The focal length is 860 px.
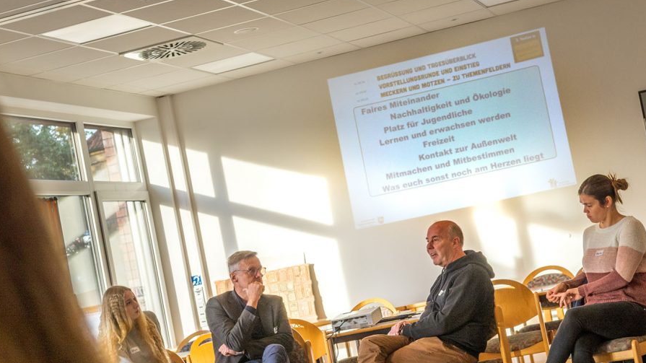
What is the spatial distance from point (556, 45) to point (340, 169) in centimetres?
268

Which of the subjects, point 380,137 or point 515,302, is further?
point 380,137

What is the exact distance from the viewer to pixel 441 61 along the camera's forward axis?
361 inches

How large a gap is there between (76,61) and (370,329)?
155 inches

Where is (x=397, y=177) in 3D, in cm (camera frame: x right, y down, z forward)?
(81, -5, 932)

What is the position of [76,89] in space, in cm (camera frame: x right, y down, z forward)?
(-247, -92, 881)

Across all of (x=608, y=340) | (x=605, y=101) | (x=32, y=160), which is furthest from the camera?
(x=605, y=101)

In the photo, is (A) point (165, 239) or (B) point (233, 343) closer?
(B) point (233, 343)

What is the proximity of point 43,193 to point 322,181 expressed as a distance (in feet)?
9.65

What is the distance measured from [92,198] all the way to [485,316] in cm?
540

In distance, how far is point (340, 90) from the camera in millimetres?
9502

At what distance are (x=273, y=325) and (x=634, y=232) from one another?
226cm

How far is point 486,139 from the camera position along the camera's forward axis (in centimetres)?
900

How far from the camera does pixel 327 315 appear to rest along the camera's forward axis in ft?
31.4

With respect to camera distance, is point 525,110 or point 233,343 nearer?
point 233,343

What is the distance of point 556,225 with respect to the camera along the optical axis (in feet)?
28.8

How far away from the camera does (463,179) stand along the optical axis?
29.8ft

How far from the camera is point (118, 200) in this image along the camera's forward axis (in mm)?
9686

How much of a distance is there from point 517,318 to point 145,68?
15.3 feet

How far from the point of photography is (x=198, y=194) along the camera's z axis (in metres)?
10.2

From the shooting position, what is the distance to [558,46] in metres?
8.79

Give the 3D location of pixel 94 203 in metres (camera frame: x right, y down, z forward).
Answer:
(-2.41, 0.24, 9.21)

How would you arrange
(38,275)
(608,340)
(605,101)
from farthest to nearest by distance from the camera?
1. (605,101)
2. (608,340)
3. (38,275)
